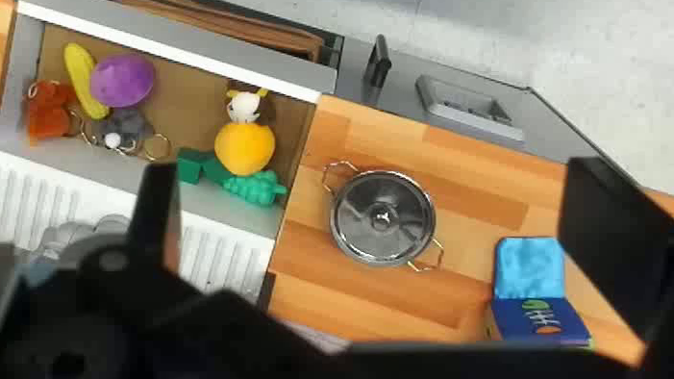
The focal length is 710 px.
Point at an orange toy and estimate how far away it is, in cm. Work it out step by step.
Pixel: (49, 120)
Edges: (50, 81), (50, 138)
Span in pixels = 138 - 81 = 57 px
Physical span ≈ 6.4 cm
Distance from the camera = focal length × physical span / span in pixels = 710 × 6.4 / 57 = 79.7 cm
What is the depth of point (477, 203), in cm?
67.7
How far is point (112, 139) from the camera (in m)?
0.781
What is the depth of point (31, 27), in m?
0.755
